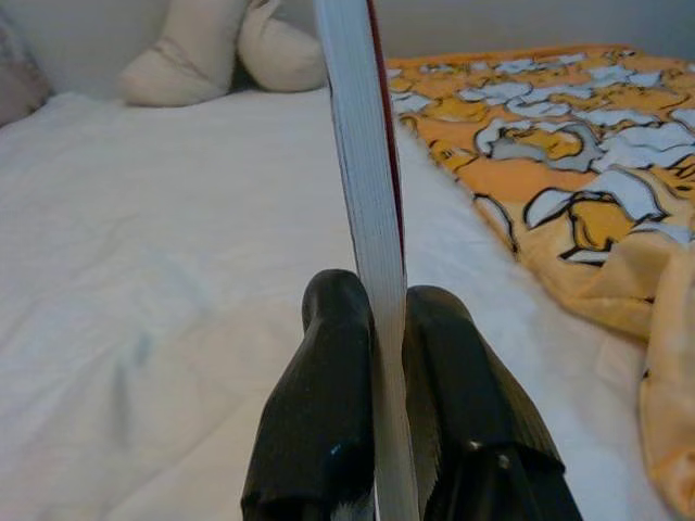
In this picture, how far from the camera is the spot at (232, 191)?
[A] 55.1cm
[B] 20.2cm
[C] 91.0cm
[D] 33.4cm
A
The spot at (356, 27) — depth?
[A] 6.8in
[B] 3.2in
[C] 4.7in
B
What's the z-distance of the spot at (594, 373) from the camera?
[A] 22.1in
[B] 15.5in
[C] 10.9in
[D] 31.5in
C
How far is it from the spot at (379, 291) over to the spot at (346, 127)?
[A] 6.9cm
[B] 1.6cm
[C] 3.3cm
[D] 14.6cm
C
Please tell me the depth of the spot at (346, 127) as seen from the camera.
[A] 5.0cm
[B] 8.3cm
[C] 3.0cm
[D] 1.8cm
B
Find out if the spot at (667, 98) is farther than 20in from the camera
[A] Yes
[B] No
A
